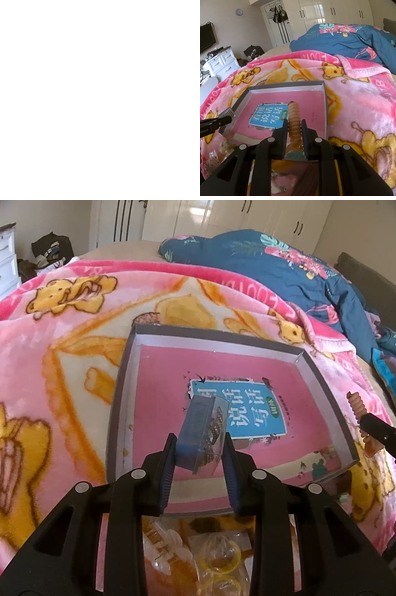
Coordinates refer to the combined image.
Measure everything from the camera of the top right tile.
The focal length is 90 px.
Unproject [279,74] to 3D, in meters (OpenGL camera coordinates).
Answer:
(-0.091, 0.116, -0.446)

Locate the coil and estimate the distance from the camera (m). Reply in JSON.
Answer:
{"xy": [294, 119], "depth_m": 0.119}

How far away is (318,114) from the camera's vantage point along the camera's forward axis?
235 mm

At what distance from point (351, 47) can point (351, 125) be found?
412mm

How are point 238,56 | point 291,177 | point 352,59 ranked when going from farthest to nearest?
point 238,56 > point 352,59 > point 291,177

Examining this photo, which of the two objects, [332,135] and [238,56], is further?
[238,56]

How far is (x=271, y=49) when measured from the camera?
121.9 cm

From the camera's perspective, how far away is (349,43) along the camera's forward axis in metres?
0.366

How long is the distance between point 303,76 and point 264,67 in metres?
0.306

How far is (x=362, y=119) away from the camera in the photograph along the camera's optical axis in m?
0.184

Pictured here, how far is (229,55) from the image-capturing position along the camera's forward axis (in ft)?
3.645

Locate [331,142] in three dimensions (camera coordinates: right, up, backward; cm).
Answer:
(7.2, -9.4, -17.2)

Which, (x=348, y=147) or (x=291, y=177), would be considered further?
(x=291, y=177)

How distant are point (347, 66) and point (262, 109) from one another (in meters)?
0.368

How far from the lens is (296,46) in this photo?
59.9 centimetres

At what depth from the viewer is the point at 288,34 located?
2637mm

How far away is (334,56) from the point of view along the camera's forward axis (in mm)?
400

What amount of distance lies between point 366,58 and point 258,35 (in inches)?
113.93
